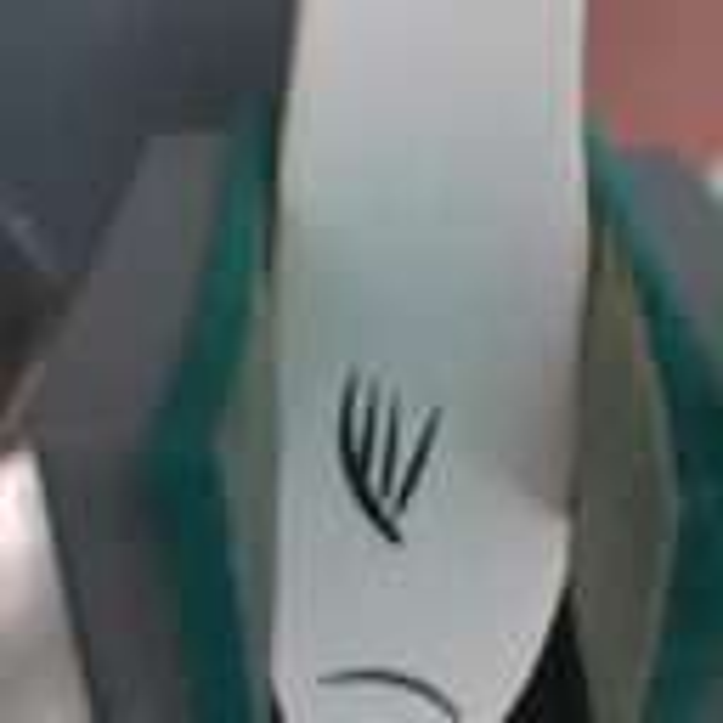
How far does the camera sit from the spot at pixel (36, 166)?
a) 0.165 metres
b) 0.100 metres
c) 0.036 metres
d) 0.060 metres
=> a
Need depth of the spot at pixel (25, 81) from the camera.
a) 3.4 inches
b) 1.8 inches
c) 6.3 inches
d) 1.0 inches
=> c
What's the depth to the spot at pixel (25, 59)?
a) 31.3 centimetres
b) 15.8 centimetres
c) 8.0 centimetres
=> b
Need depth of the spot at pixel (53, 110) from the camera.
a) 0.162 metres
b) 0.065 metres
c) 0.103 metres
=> a
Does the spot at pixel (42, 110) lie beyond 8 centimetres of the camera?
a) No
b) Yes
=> b
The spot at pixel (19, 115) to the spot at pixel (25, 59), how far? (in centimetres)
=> 1.0 centimetres.
